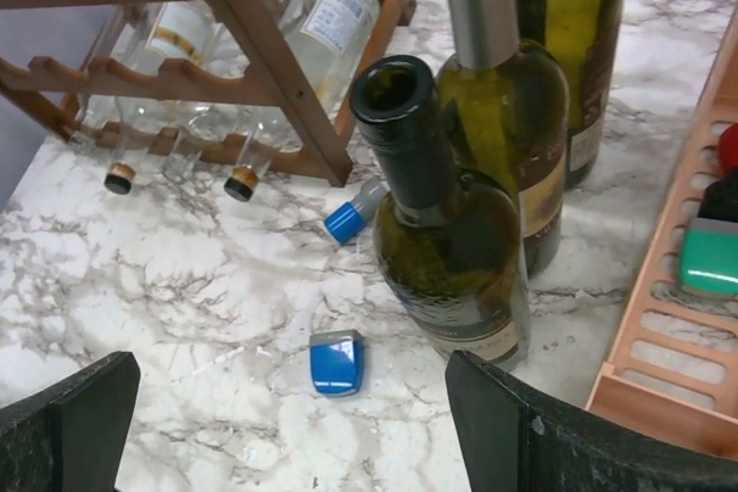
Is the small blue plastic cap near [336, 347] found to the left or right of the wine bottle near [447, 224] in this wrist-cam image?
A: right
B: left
B
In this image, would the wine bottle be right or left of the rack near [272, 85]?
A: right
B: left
A
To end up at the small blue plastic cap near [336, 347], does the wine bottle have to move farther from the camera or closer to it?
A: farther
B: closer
A
